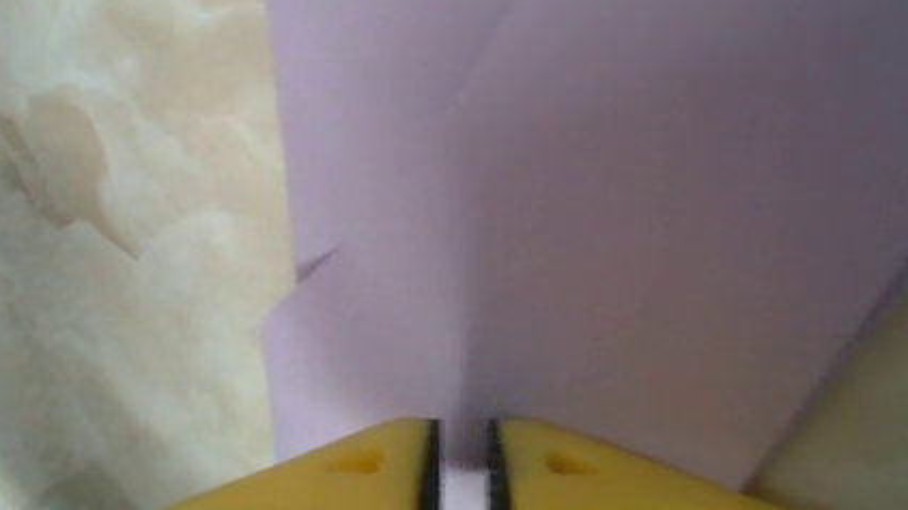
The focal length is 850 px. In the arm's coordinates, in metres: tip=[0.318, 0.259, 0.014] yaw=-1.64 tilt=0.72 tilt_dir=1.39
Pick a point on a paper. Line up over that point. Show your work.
Paper: at (665, 24)
Spot straight below the gripper: (477, 453)
Error right in the image ≈ 0.018 m
Error up in the image ≈ 0.052 m
Image right, in the arm's axes = (cos(yaw), sin(yaw)) = (cos(-1.64), sin(-1.64)) = (-0.069, -0.998)
Image up, in the arm's axes = (-sin(yaw), cos(yaw)) = (0.998, -0.069)
Move = error right × image right + error up × image up = 0.018 × (-0.069, -0.998) + 0.052 × (0.998, -0.069) = (0.051, -0.022) m
Target = tip + move = (0.318, 0.259) + (0.051, -0.022) = (0.369, 0.237) m
Length of the move = √(0.051² + (-0.022)²) = 0.056 m
Lined up already (within 0.02 m)? 0.056 ≥ 0.02, so no
